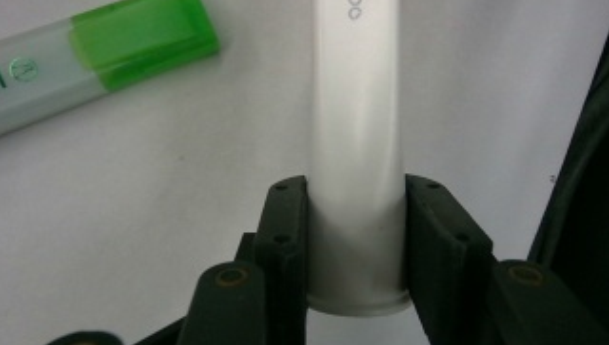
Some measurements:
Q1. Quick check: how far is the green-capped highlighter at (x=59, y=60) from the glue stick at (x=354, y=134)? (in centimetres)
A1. Just about 10.1 centimetres.

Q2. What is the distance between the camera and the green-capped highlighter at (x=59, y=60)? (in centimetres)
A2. 12.7 centimetres, roughly.

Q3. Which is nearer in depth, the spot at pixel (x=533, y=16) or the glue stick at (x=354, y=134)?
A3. The nearer one is the glue stick at (x=354, y=134).

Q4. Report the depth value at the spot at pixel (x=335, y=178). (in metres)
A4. About 0.076 metres from the camera.

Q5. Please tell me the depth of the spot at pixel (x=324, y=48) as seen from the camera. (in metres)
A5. Estimated at 0.077 metres.

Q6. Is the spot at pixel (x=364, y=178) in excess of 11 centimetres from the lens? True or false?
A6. false

